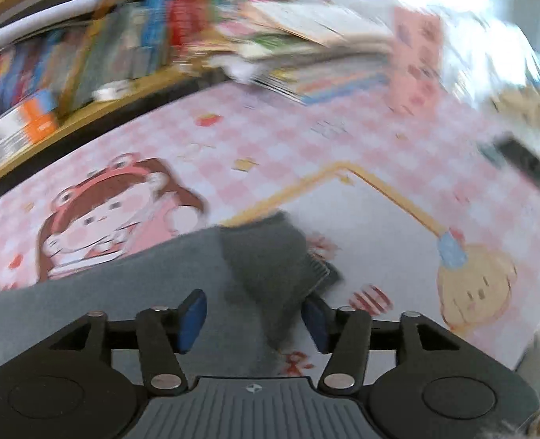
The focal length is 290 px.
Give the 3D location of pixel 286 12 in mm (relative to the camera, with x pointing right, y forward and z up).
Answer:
(37, 444, 380)

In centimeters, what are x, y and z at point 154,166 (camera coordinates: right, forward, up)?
(-14.9, 35.7, 6.9)

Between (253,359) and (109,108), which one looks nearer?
(253,359)

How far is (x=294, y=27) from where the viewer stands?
0.40 meters

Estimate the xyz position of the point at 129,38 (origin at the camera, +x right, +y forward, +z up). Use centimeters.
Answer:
(-26.2, 44.1, 35.2)

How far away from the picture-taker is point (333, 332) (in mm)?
87

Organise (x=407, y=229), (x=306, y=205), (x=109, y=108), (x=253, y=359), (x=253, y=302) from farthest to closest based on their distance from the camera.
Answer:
(x=109, y=108) → (x=306, y=205) → (x=407, y=229) → (x=253, y=302) → (x=253, y=359)

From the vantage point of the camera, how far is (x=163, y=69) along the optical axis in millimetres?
527

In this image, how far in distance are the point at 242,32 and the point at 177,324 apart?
0.47 m

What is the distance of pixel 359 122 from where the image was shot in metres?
0.39

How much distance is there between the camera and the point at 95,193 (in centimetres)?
33.3

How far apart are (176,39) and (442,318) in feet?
2.06

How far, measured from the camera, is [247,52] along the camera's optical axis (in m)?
0.39

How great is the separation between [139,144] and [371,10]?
3.271 feet

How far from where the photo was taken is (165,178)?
0.34 metres

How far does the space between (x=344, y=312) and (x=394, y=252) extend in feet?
0.54

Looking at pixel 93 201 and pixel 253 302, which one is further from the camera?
pixel 93 201

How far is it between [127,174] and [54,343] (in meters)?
0.33

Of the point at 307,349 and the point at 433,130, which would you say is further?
the point at 433,130

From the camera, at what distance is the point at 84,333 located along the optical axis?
0.238 ft

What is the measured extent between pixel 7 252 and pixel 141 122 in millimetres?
305

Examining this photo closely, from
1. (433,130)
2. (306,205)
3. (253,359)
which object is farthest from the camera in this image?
(433,130)

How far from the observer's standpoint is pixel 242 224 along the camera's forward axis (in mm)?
263
